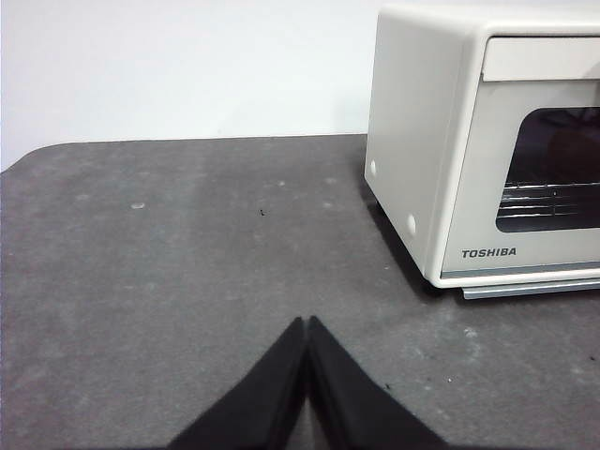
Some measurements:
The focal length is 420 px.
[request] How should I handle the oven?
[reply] Make sure it is off and cool before touching it, and open its door gently.
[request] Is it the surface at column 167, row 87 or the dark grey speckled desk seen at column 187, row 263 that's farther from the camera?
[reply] The surface at column 167, row 87
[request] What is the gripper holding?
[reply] Nothing.
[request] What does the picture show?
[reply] A white Toshiba toaster oven sits at the right of a dark grey surface against a white background, with dark gripper fingers at the bottom edge.
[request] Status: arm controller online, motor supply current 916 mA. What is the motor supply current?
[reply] The motor supply current is 916 mA.
